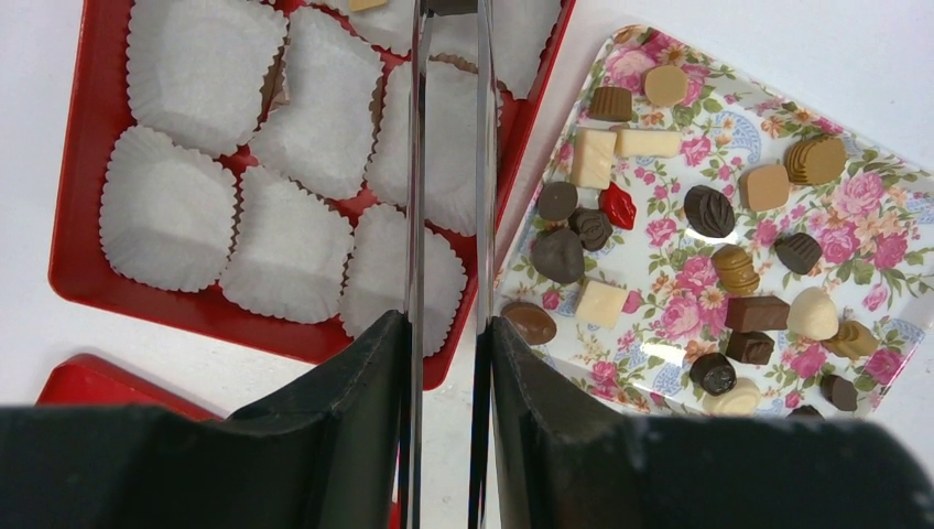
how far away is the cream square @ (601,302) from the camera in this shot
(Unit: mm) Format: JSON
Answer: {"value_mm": 296}
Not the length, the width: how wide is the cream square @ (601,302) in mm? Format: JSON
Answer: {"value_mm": 28}
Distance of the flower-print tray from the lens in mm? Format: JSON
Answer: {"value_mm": 314}
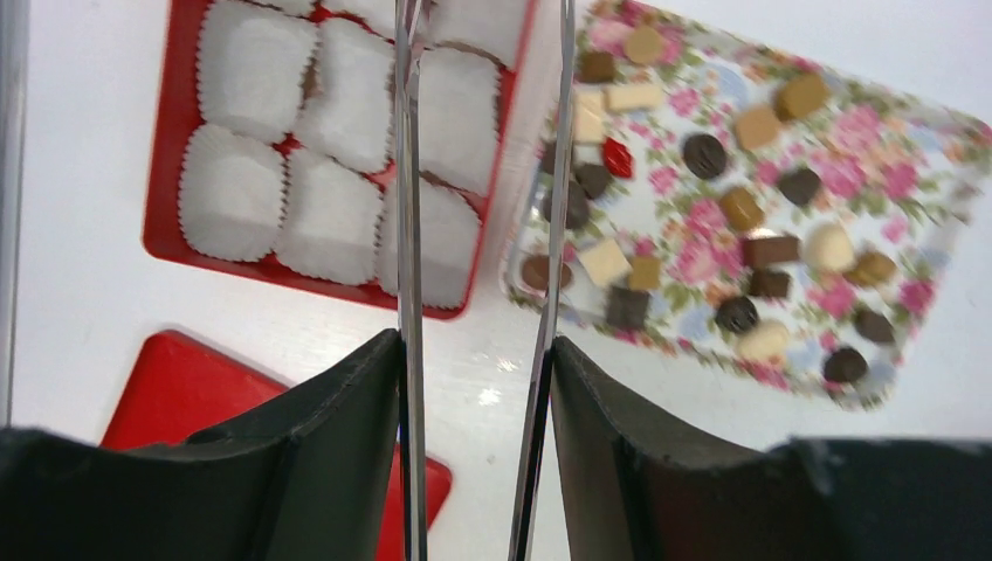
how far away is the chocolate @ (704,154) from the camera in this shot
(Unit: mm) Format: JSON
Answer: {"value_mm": 334}
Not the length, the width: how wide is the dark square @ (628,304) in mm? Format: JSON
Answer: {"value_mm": 27}
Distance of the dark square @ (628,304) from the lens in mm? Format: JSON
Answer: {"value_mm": 346}
